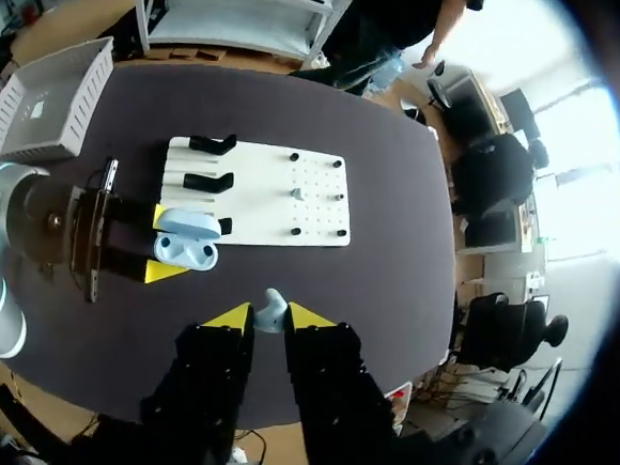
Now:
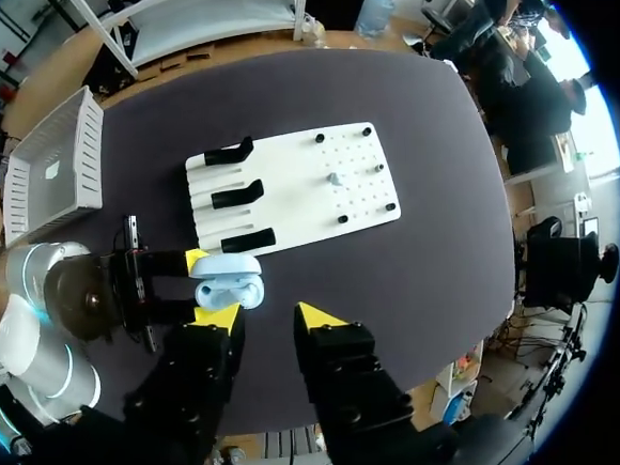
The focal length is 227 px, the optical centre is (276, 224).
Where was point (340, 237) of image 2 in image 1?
[289, 248]
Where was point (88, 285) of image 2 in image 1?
[54, 207]
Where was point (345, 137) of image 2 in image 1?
[317, 163]
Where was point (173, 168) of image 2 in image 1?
[157, 141]
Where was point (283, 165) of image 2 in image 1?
[256, 169]
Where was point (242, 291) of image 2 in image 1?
[197, 252]
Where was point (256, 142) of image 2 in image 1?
[238, 142]
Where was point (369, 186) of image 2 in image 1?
[326, 210]
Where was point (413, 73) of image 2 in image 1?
[398, 131]
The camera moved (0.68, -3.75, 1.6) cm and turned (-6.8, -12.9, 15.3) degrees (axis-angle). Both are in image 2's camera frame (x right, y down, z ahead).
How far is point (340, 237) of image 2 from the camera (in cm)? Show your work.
Match in image 1: (289, 248)
Lens distortion: small
With the camera's turn undone = (289, 248) rotated by (6.8, 12.9, -15.3) degrees = (344, 210)
Parallax in y = 210 - 237 = -27 px
Pixels from centre = 210 - 224 = -14 px
Depth = (focal length * move down - pixels from centre * move ahead) / parallax = (227 * (-3.75) - (-14) * 1.6) / (-27) = (-851.25 - (-22.4)) / (-27) = -828.85 / (-27) = 30.7 cm
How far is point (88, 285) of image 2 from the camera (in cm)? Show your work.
Match in image 1: (54, 207)
Lens distortion: too large to triangulate
Depth by eye ≈ 12.7 cm
